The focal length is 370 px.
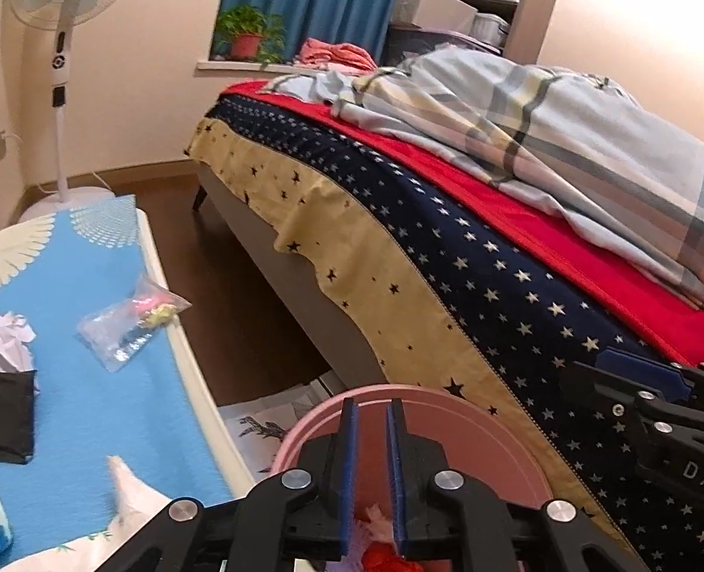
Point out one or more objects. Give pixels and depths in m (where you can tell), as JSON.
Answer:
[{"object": "bed", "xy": [462, 299], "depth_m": 0.328}, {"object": "crumpled paper", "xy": [1, 334]}, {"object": "clear plastic bag", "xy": [133, 324]}, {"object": "blue table", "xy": [94, 416], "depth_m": 0.203}, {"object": "white tissue", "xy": [75, 559]}]

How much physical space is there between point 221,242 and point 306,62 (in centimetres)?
110.4

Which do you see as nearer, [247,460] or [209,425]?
[209,425]

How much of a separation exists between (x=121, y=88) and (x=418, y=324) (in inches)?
55.40

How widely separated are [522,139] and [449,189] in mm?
142

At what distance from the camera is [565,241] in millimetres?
318

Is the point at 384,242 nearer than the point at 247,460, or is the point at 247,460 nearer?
the point at 384,242

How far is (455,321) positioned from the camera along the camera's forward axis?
34.5 centimetres

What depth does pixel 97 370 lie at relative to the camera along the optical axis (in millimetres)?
234

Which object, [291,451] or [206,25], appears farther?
[206,25]

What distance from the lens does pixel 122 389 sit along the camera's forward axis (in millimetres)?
227

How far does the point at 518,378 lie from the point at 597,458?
0.351 ft

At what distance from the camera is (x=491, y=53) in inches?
76.83

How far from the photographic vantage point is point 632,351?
21.6 centimetres

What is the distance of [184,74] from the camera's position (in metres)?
1.166

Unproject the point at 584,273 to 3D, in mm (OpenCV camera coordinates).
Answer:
(202, -15, 273)

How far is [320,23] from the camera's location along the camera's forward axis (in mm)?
1817

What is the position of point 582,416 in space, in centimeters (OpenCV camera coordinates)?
(19.4, 10.7, 25.0)
